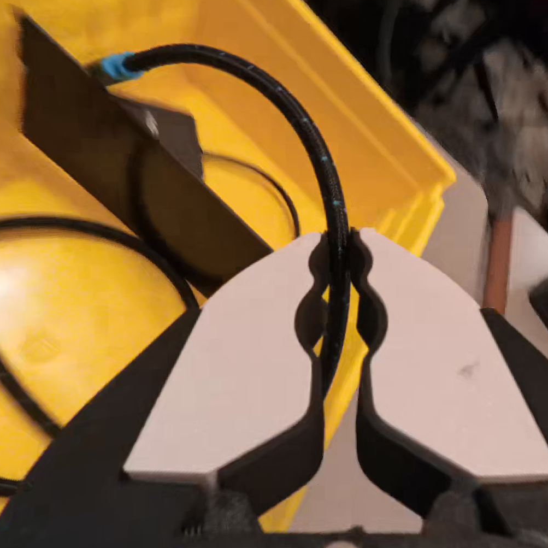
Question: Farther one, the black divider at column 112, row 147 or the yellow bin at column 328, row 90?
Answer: the yellow bin

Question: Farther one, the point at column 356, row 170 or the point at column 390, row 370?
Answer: the point at column 356, row 170

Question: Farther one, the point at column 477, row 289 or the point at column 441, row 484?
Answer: the point at column 477, row 289

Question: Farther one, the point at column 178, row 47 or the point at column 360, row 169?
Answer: the point at column 360, row 169

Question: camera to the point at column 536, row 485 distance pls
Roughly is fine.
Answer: 2 inches

